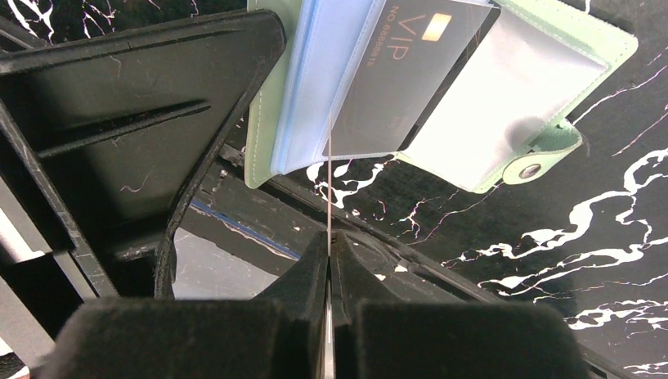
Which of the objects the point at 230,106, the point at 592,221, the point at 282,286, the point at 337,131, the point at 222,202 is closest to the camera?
the point at 282,286

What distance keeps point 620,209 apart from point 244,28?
0.724 ft

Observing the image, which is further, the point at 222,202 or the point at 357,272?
the point at 222,202

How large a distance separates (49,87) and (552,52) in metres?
0.181

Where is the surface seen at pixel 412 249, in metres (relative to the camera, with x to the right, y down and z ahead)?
(0.063, 0.048, 0.283)

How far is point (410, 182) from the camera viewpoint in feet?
0.753

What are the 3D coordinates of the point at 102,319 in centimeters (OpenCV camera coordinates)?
(-2.2, 1.2, 3.3)

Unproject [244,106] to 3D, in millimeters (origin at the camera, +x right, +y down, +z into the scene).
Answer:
(-30, -28, 119)

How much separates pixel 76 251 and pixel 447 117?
167mm

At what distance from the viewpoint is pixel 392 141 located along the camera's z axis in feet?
0.645

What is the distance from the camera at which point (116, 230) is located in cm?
11.6

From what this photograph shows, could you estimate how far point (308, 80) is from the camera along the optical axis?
0.442 ft

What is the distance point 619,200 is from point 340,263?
0.184 meters

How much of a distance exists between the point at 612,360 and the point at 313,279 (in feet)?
1.232

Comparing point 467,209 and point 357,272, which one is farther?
point 467,209

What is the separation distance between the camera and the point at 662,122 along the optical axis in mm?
160

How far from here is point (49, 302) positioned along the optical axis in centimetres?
10.3

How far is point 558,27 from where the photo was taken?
0.144 m

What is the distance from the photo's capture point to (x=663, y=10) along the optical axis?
0.432ft

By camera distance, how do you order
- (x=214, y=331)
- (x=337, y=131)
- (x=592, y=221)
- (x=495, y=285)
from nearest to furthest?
(x=214, y=331) → (x=337, y=131) → (x=592, y=221) → (x=495, y=285)

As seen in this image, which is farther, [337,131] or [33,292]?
[337,131]

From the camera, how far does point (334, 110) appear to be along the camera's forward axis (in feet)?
0.516
